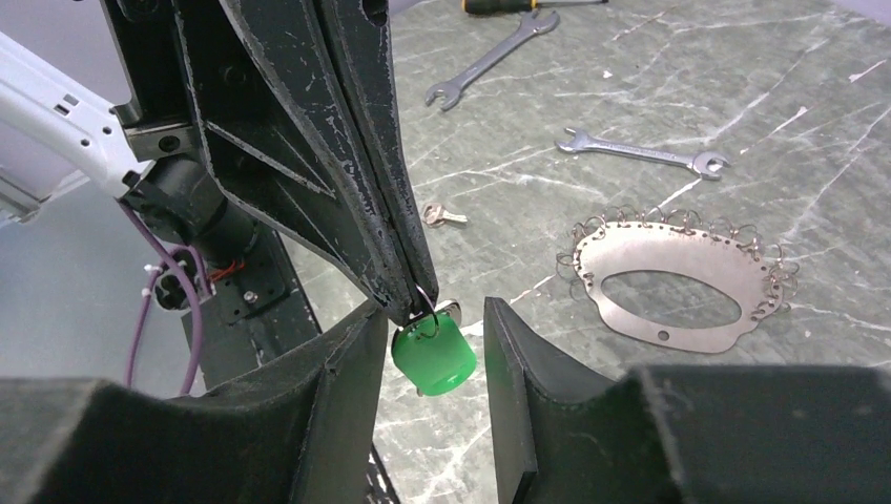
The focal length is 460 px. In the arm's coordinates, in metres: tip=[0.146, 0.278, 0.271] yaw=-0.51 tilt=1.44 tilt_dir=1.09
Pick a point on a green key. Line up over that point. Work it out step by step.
Green key: at (434, 357)
Going straight down, the gripper lands at: (436, 307)
Gap right in the picture ≈ 0.003 m
Gap up in the picture ≈ -0.020 m
Picture right, in the arm's axes = (cos(yaw), sin(yaw)) = (cos(-0.51), sin(-0.51)) = (0.873, -0.488)
Picture up, in the arm's axes = (-sin(yaw), cos(yaw)) = (0.488, 0.873)
Move = gap right × picture right + gap up × picture up = 0.003 × (0.873, -0.488) + (-0.020) × (0.488, 0.873) = (-0.007, -0.019) m
Goal = tip + move = (0.146, 0.278) + (-0.007, -0.019) = (0.139, 0.259) m
Distance to move = √((-0.007)² + (-0.019)²) = 0.02025 m
Lined up already (within 0.02 m)? 0.02025 ≥ 0.02, so no
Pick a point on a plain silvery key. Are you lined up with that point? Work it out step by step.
Plain silvery key: at (437, 215)
Going straight down, the gripper lands at: (436, 307)
Gap right in the picture ≈ -0.065 m
Gap up in the picture ≈ 0.228 m
Picture right, in the arm's axes = (cos(yaw), sin(yaw)) = (cos(-0.51), sin(-0.51)) = (0.873, -0.488)
Picture up, in the arm's axes = (-sin(yaw), cos(yaw)) = (0.488, 0.873)
Move = gap right × picture right + gap up × picture up = -0.065 × (0.873, -0.488) + 0.228 × (0.488, 0.873) = (0.055, 0.231) m
Goal = tip + move = (0.146, 0.278) + (0.055, 0.231) = (0.201, 0.509) m
Distance to move = √(0.055² + 0.231²) = 0.237 m
Lined up (within 0.02 m)? 0.237 ≥ 0.02, so no
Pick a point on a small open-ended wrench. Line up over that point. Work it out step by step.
Small open-ended wrench: at (583, 144)
Going straight down, the gripper lands at: (436, 307)
Gap right in the picture ≈ 0.098 m
Gap up in the picture ≈ 0.304 m
Picture right, in the arm's axes = (cos(yaw), sin(yaw)) = (cos(-0.51), sin(-0.51)) = (0.873, -0.488)
Picture up, in the arm's axes = (-sin(yaw), cos(yaw)) = (0.488, 0.873)
Move = gap right × picture right + gap up × picture up = 0.098 × (0.873, -0.488) + 0.304 × (0.488, 0.873) = (0.234, 0.218) m
Goal = tip + move = (0.146, 0.278) + (0.234, 0.218) = (0.380, 0.496) m
Distance to move = √(0.234² + 0.218²) = 0.320 m
Lined up already (within 0.02 m)? 0.320 ≥ 0.02, so no
